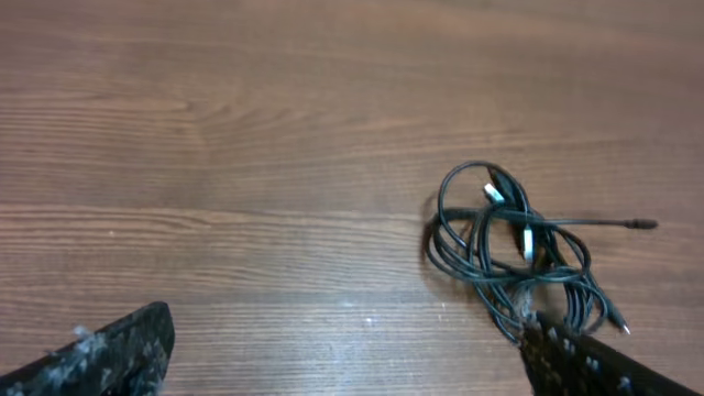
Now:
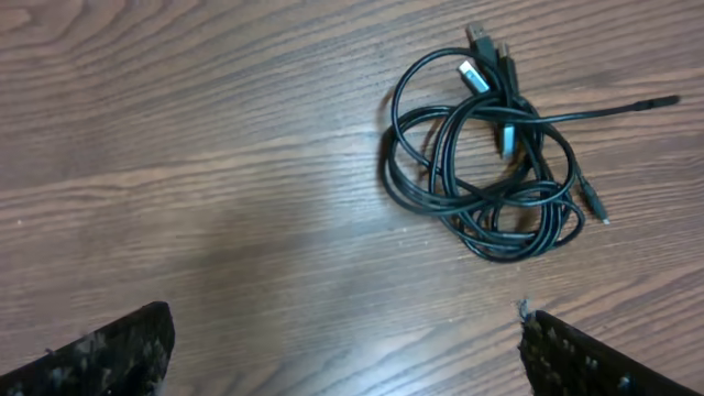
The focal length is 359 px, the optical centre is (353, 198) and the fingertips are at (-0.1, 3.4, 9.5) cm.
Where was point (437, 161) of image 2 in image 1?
[473, 243]
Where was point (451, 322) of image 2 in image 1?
out of view
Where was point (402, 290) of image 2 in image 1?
[441, 364]
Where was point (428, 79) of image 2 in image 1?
[460, 193]
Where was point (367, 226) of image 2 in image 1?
[410, 296]
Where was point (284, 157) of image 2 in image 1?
[346, 226]
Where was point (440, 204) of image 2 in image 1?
[477, 273]
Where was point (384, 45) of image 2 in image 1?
[427, 165]
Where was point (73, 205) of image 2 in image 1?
[162, 228]
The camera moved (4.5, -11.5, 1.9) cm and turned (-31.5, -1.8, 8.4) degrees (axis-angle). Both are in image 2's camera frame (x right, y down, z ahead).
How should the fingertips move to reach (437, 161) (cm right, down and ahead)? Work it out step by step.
Same point in image 1: (473, 243)
Lens distortion: small
With the camera's turn undone = (473, 243) rotated by (31.5, 1.8, -8.4) degrees = (489, 13)
Parallax in y = 13 − 161 = -148 px
Pixels from centre = 13 − 198 = -185 px
Depth = (focal length × move down − pixels from centre × move ahead) ÷ parallax = (359 × (-11.5) − (-185) × 1.9) ÷ (-148) = (-4128.5 − (-351.5)) ÷ (-148) = -3777 ÷ (-148) = 25.5 cm
Right of the camera = (x − centre x) × depth ÷ focal length = (437 − 353) × 25.5 ÷ 359 = 6.0 cm
Down from the camera = (y − centre y) × depth ÷ focal length = (161 − 198) × 25.5 ÷ 359 = -2.6 cm
Offset = (right, down, depth) − fingertips = (6.0, -2.6, 25.5) − (-0.1, 3.4, 9.5) = (6.1, -6.0, 16.0) cm
Between the fingers? no
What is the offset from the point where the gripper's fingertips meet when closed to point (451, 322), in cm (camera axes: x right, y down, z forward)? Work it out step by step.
Same point in image 1: out of view, so can't triangulate
Depth by eye ≈ 27.8 cm
Right of the camera = (x − centre x) × depth ÷ focal length = (451 − 353) × 27.8 ÷ 359 = 7.6 cm
Down from the camera = (y − centre y) × depth ÷ focal length = (322 − 198) × 27.8 ÷ 359 = 9.6 cm
Offset = (right, down, depth) − fingertips = (7.6, 9.6, 27.8) − (-0.1, 3.4, 9.5) = (7.7, 6.2, 18.3) cm
Between the fingers? no
